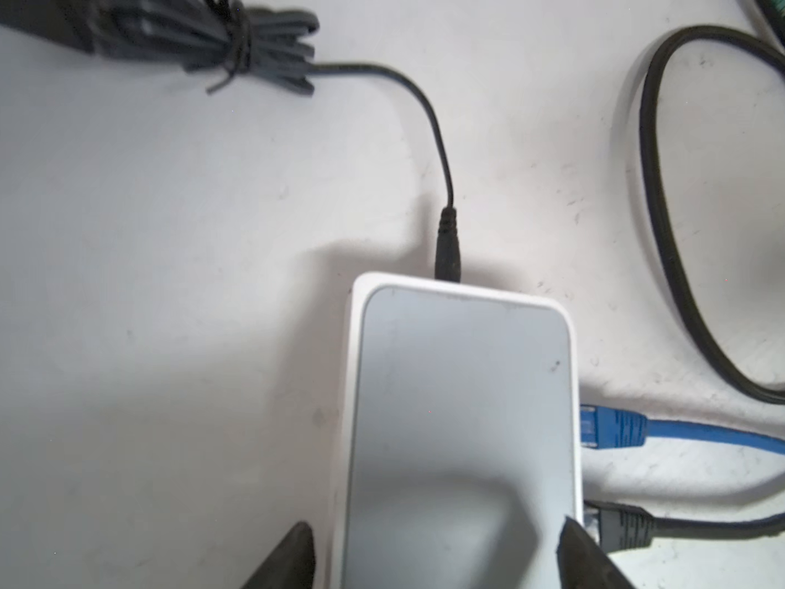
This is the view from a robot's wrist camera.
[request] Horizontally in the photo, is the path from the blue plug at <611, 430> to the switch to the right or to the left?
[reply] left
[request] Express, in the camera's frame, the shift needed to bring the black plug at <622, 526> to the location of the switch at <456, 430>: left/right, up/down, forward/back. (in inches) Count right and up and forward as positive.
[reply] [-2.1, 1.3, -0.8]
[request] Picture-wise, does getting the blue plug at <611, 430> to the black plug at <622, 526> require moving it down or up?
[reply] down
[request] Would moving the gripper ahead by 3 inches carry its fingertips past the blue plug at <611, 430>?
[reply] yes
